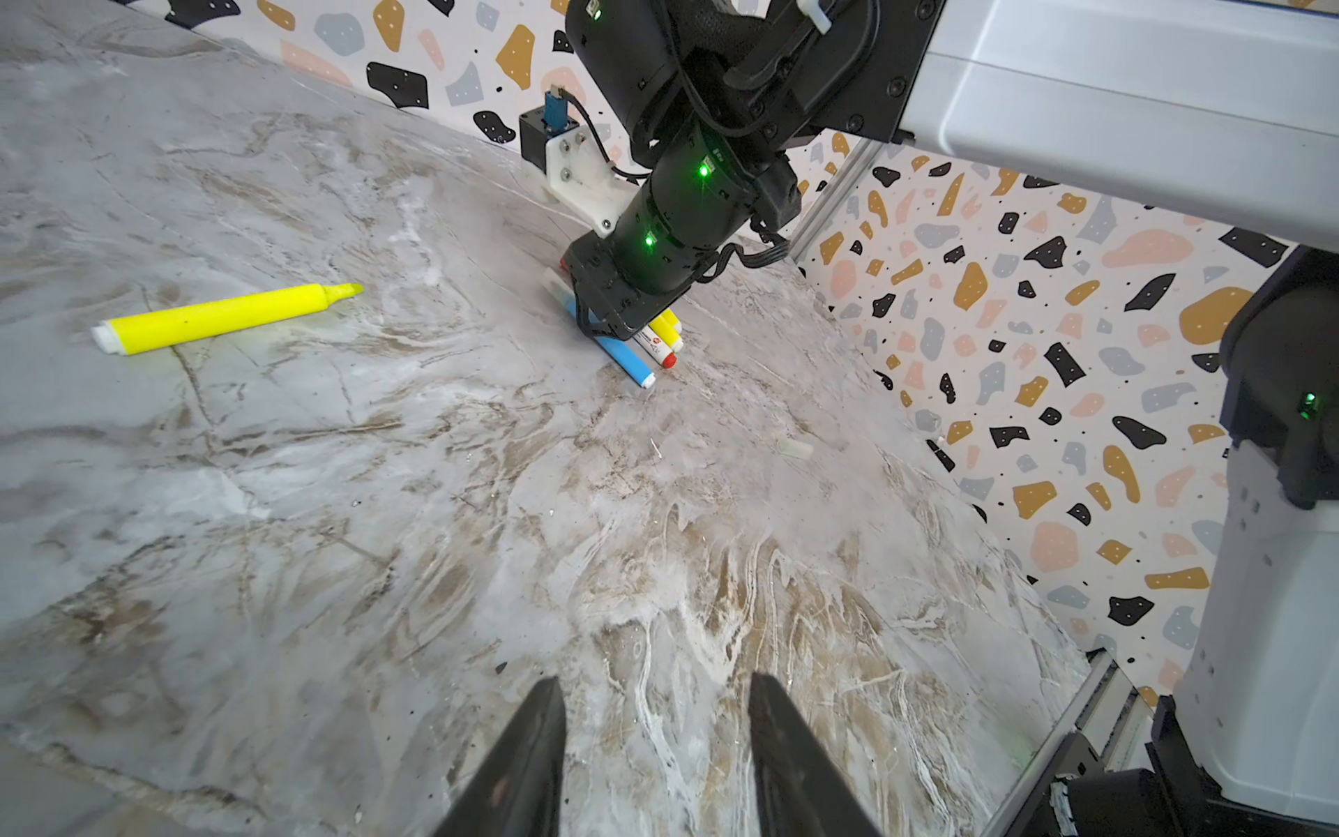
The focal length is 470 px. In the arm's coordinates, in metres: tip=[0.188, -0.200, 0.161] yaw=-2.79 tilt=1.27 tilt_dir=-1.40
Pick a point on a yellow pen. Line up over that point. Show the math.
Yellow pen: at (127, 335)
Going straight down, the gripper lands at: (465, 821)
Offset right in the picture ≈ -0.199 m
Offset up in the picture ≈ 0.159 m
Picture right, in the arm's axes = (cos(yaw), sin(yaw)) = (cos(-2.79), sin(-2.79)) = (-0.939, -0.344)
Picture up, in the arm's axes = (-sin(yaw), cos(yaw)) = (0.344, -0.939)
Move = offset right × picture right + offset up × picture up = -0.199 × (-0.939, -0.344) + 0.159 × (0.344, -0.939) = (0.242, -0.081) m
Goal = tip + move = (0.188, -0.200) + (0.242, -0.081) = (0.430, -0.281) m
Length of the move = √(0.242² + (-0.081)²) = 0.255 m
Already lined up (within 0.02 m)? 0.255 ≥ 0.02, so no
